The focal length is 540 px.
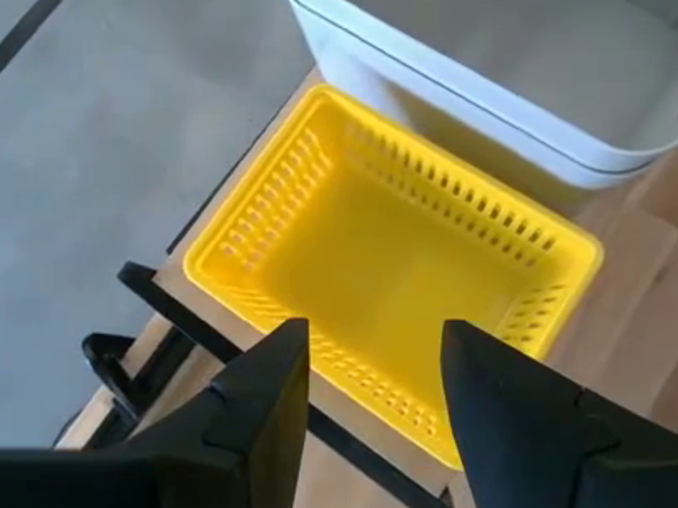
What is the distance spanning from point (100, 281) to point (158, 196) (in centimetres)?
26.4

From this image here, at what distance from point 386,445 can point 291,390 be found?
0.698ft

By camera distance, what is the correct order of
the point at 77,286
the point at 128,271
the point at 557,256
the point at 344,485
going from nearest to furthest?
the point at 557,256 < the point at 128,271 < the point at 344,485 < the point at 77,286

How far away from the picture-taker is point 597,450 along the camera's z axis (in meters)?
0.059

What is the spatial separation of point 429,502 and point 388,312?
3.78 inches

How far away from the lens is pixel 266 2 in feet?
5.012

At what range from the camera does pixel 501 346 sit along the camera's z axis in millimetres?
91

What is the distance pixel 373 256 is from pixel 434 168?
0.063m

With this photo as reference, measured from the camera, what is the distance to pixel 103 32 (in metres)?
1.564

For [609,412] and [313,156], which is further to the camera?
[313,156]

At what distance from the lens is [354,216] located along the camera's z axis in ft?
1.009

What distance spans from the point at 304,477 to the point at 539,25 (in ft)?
1.157

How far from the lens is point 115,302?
1.357 meters

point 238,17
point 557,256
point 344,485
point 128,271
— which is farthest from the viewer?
point 238,17

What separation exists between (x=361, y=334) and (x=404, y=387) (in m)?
0.036

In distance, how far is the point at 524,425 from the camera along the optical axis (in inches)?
2.82

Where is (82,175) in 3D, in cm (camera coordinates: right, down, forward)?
(-70.0, -21.5, 145.7)

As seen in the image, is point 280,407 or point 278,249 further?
point 278,249

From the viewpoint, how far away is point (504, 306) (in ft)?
0.943

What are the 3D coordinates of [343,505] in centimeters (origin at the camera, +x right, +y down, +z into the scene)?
(0.3, 19.2, 41.0)

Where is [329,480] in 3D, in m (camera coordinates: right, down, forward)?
(-0.007, 0.175, 0.415)

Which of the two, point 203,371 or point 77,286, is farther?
point 77,286

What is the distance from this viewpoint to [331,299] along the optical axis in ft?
0.972
